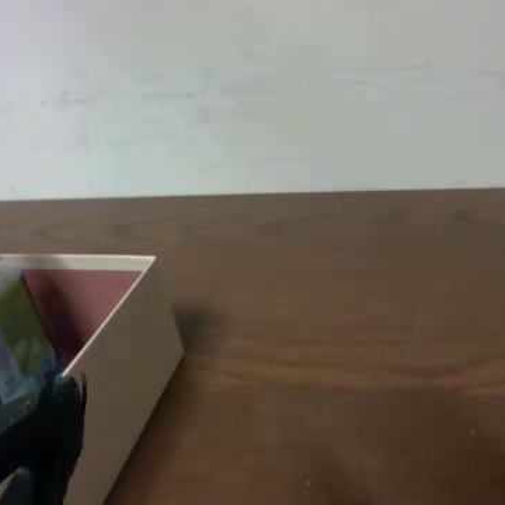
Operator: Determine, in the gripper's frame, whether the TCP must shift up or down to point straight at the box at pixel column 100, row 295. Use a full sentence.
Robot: To aim directly at the box at pixel column 100, row 295, the end effector must shift, in its own frame, down.
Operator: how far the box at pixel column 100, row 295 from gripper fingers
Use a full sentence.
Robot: The box at pixel column 100, row 295 lies roughly 28.7 cm from the fingertips.
